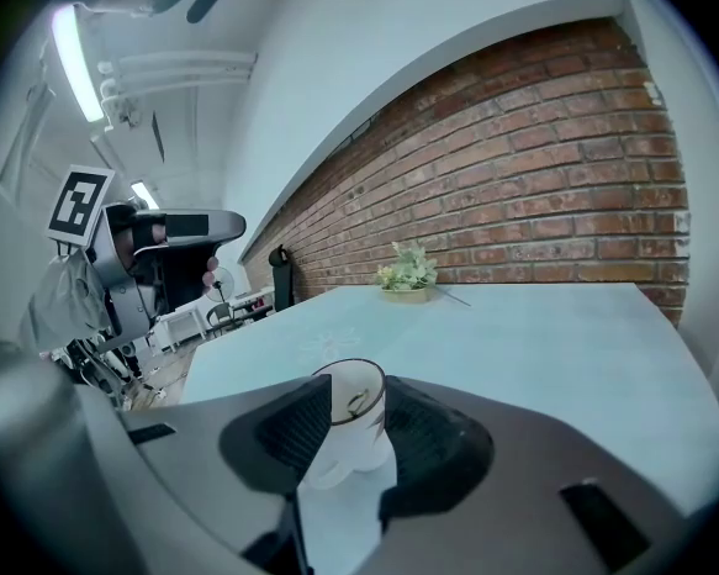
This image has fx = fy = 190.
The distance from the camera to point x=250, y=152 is 127.7 cm.
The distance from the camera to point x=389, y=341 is 38.1 cm.
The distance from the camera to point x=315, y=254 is 124.3 cm.
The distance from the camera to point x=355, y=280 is 99.5 cm.
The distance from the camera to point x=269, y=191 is 118.5 cm.
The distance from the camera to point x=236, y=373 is 38.0 cm.
